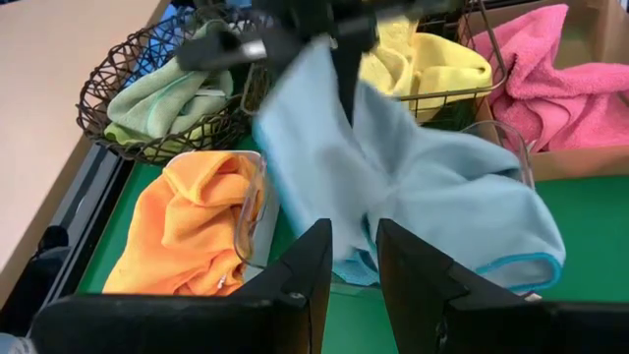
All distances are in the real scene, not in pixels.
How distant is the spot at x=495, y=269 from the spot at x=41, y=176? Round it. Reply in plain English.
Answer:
It's about 69 centimeters.
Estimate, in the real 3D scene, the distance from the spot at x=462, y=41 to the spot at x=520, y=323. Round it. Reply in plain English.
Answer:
Around 47 centimeters.
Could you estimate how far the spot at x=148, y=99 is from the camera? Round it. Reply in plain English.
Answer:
Its depth is about 46 centimeters.
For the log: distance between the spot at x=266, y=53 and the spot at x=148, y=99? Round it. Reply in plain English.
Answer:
About 33 centimeters apart.
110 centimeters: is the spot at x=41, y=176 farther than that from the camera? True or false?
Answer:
False
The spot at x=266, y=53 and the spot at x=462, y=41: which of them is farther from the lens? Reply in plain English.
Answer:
Looks like the spot at x=462, y=41.
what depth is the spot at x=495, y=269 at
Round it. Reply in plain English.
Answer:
Estimated at 24 centimeters.
